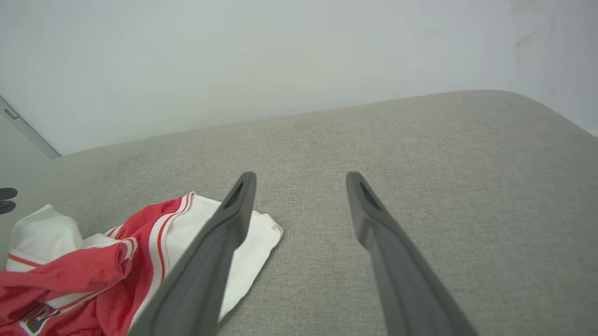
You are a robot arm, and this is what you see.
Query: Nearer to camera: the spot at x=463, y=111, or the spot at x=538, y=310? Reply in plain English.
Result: The spot at x=538, y=310, by the look of it.
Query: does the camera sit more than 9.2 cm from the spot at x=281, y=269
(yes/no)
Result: yes
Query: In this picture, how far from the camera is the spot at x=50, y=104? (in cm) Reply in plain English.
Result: 63.8 cm.
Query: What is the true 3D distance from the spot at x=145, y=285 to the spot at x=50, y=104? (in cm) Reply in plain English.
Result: roughly 79.0 cm
